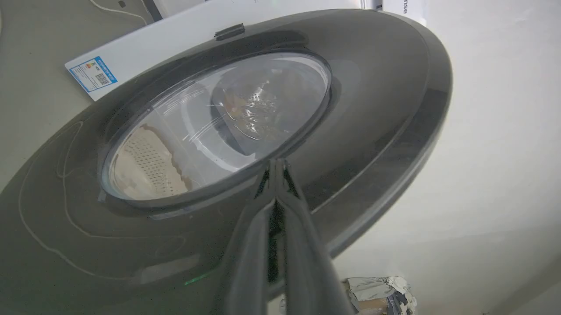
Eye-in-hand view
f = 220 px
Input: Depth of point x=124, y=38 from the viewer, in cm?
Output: Around 47.7 cm.
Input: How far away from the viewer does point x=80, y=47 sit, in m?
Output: It's 0.569 m away.
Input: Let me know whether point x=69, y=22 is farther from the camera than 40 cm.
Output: Yep
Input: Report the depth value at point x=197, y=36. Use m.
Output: 0.459 m, roughly.
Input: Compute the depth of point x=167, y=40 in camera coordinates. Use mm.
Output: 470 mm.
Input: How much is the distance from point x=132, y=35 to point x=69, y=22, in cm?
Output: It comes to 26.9 cm.
